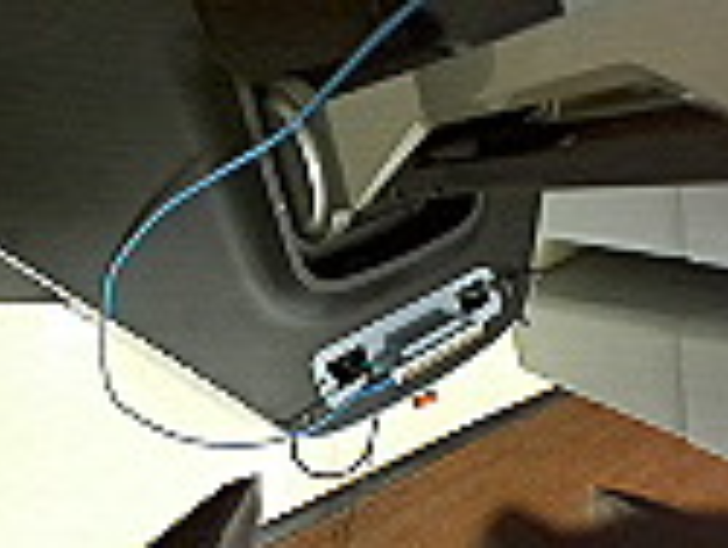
**Question:** What's the depth of the point at [253, 341] in this frame? I need it in cm. Just the number.
**Answer:** 41.9

**Question:** The point at [690, 224]: how much farther than the point at [66, 131]? I need it in cm. Just the number.
**Answer:** 39.6

**Question:** what is distance of the point at [329, 276] to the camera
I need it in cm. Just the number.
**Answer:** 43.6

**Question:** In terms of depth, which comes first from the camera: the point at [573, 463] or the point at [474, 311]?
**Answer:** point at [474, 311]

**Question:** I'm checking: the point at [527, 247] further than 80 centimeters from the camera? Return a boolean.
**Answer:** False

**Question:** I'm wondering how far the point at [474, 311] is from the point at [527, 247]. I need it in cm. Just the number.
**Answer:** 10.3

